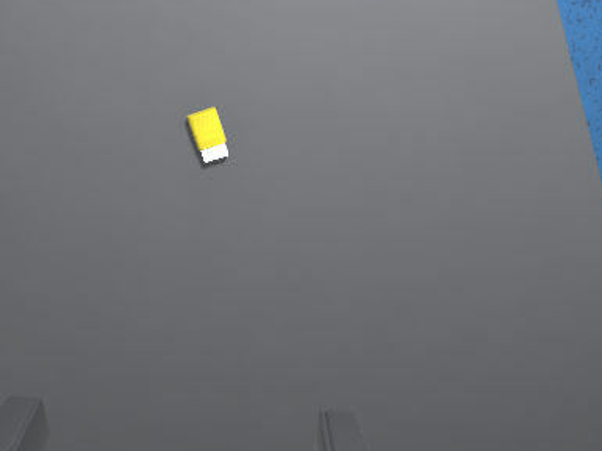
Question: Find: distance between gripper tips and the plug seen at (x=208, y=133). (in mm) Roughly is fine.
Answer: Close to 296 mm.

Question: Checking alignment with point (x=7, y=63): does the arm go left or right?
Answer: My answer: left.

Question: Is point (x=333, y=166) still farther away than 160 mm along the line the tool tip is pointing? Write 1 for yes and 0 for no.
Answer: 1

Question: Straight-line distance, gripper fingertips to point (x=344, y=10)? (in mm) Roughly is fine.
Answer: roughly 344 mm

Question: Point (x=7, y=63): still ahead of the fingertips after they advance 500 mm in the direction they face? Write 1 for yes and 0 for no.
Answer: 0

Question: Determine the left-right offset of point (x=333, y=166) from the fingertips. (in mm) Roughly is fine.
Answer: For point (x=333, y=166): 98 mm to the right.

